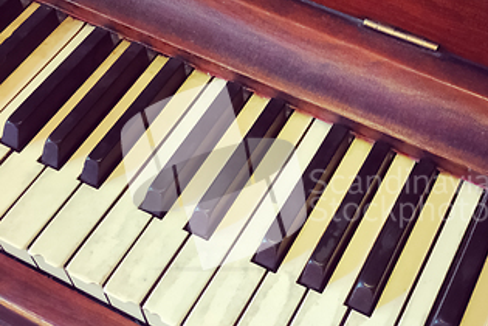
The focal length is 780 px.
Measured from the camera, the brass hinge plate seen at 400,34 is 401 mm away.
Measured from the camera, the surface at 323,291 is 407 mm away.
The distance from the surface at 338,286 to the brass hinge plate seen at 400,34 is 134 mm.
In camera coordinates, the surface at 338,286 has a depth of 410 mm.
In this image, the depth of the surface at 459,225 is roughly 425 mm.
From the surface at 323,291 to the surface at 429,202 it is 78 mm.
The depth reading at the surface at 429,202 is 431 mm.
